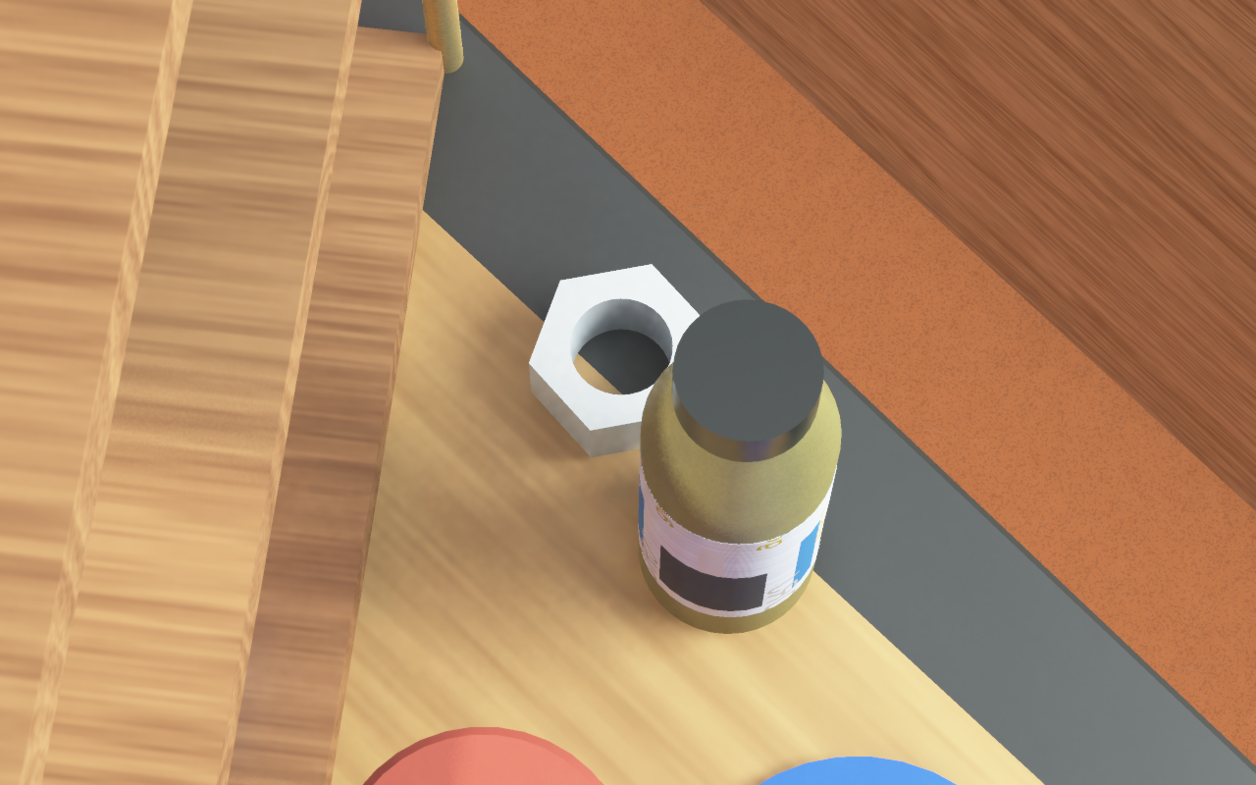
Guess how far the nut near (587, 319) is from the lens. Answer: Approximately 69.8 centimetres
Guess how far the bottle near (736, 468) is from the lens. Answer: Approximately 59.1 centimetres
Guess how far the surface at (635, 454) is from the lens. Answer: Approximately 70.2 centimetres
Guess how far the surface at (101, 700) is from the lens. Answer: Approximately 51.8 centimetres
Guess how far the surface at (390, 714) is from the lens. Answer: Approximately 68.0 centimetres
